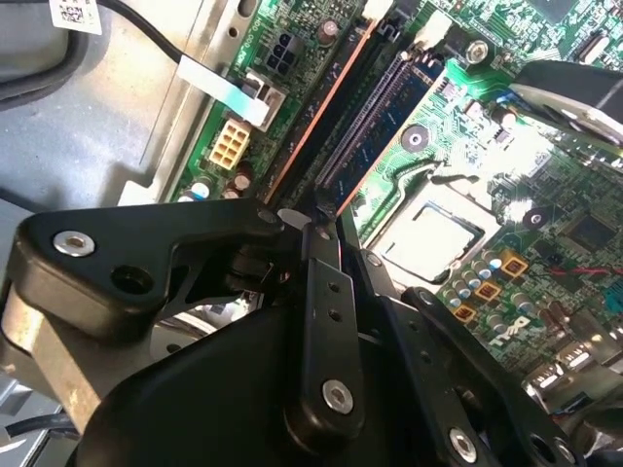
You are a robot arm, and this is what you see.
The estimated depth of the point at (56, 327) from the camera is 6.6 centimeters.
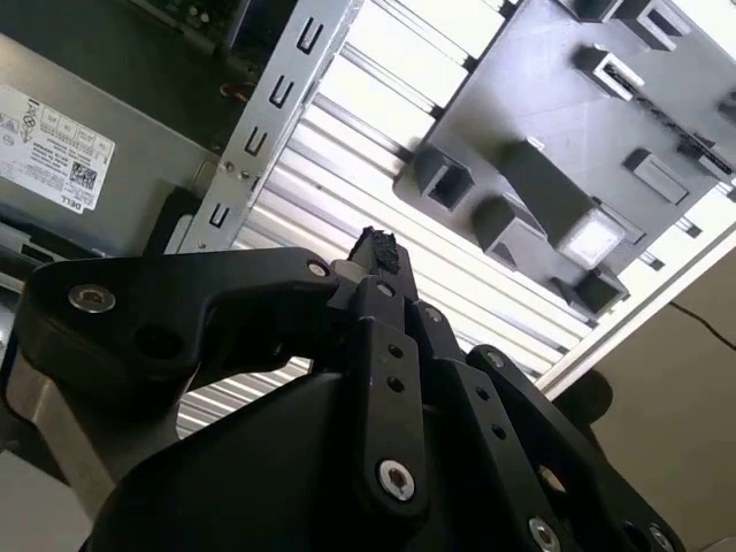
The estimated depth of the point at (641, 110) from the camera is 32.8 centimeters.
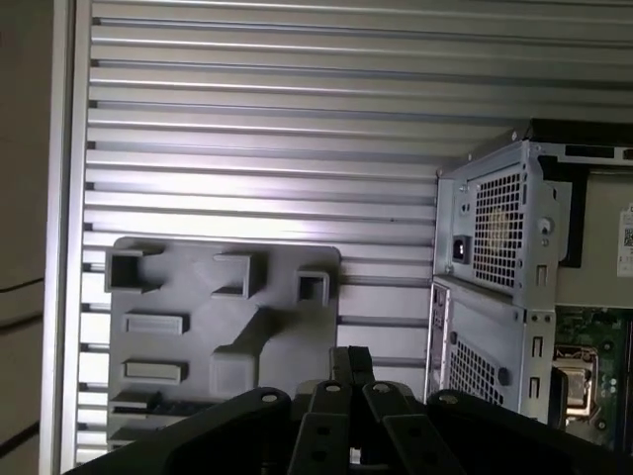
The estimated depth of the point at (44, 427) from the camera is 38.1 centimeters.
